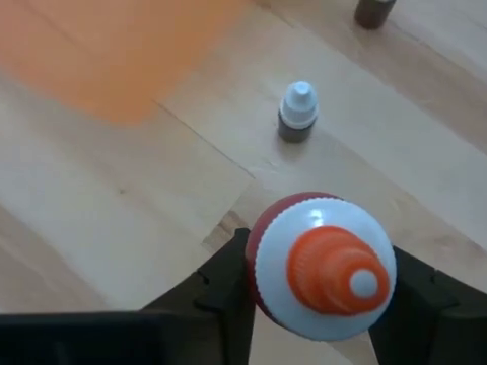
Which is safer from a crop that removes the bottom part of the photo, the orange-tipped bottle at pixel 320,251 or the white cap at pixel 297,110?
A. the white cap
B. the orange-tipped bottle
A. the white cap
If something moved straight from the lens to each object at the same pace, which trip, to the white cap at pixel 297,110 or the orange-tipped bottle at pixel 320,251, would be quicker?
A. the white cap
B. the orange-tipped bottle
B. the orange-tipped bottle
